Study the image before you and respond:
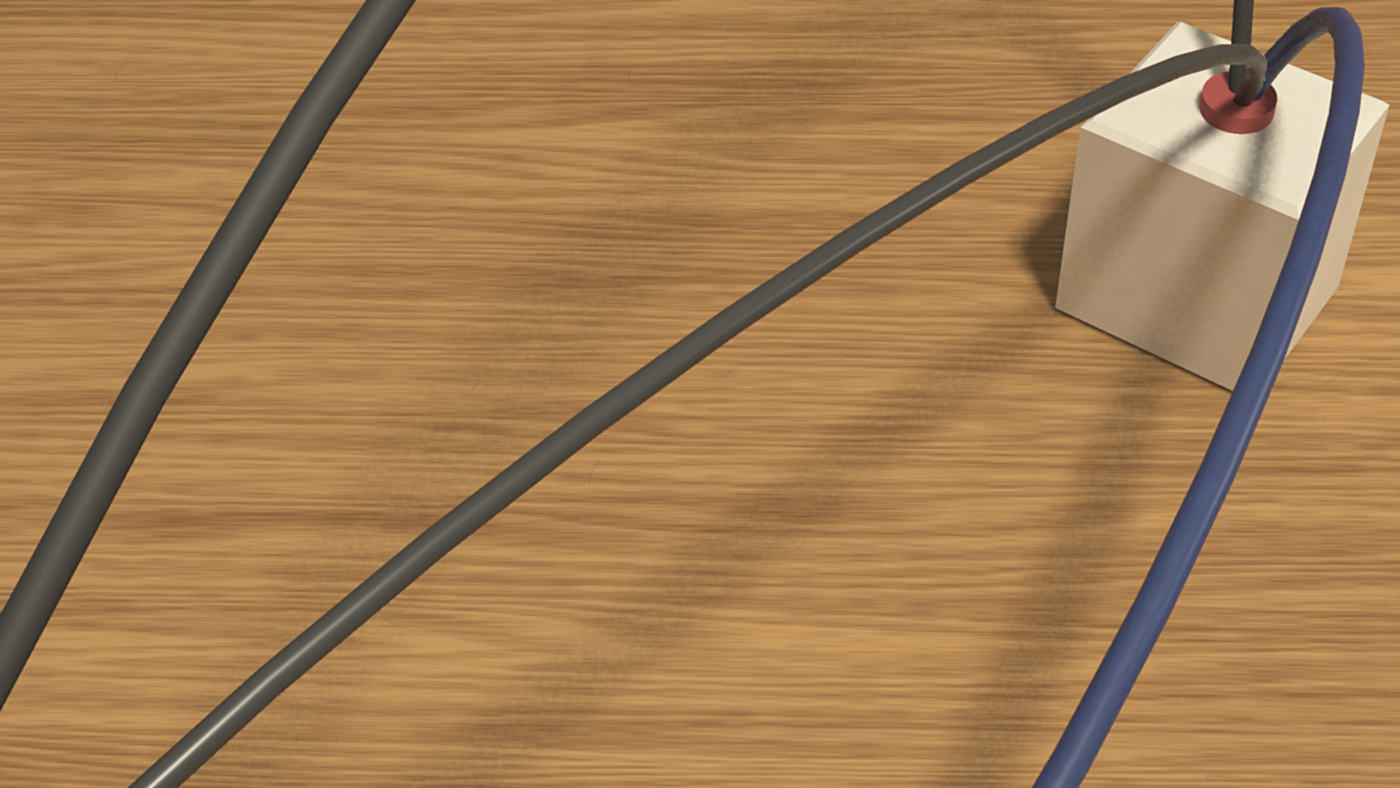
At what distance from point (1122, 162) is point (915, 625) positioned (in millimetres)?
128

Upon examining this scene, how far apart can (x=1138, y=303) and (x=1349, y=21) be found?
11.7 cm

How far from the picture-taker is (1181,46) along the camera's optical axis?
543mm

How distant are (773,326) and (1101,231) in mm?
93

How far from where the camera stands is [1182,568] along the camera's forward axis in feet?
1.095

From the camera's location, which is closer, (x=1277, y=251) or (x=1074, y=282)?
(x=1277, y=251)

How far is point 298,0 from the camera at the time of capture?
0.680m

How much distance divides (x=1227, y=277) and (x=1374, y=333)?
0.065 m

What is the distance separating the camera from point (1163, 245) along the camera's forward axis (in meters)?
0.534

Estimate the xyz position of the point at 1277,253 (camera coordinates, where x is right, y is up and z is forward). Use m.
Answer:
(0.142, 0.034, 0.512)

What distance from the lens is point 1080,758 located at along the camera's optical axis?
315 mm

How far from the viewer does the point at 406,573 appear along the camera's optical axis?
0.967ft

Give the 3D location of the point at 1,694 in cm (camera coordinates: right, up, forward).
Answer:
(-7.5, -3.2, 22.3)

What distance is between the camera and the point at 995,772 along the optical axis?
0.479 meters

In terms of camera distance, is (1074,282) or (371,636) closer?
(371,636)

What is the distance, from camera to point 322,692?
19.65 inches

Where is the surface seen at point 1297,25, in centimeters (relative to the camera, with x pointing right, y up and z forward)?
(14.2, 8.7, 49.5)

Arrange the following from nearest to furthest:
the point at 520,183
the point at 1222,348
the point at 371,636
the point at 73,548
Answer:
the point at 73,548, the point at 371,636, the point at 1222,348, the point at 520,183

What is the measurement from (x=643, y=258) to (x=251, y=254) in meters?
0.361

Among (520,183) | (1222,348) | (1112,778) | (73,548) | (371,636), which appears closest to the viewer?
(73,548)

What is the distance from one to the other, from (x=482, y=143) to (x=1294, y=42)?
24.6 cm

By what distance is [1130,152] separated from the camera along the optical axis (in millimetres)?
521
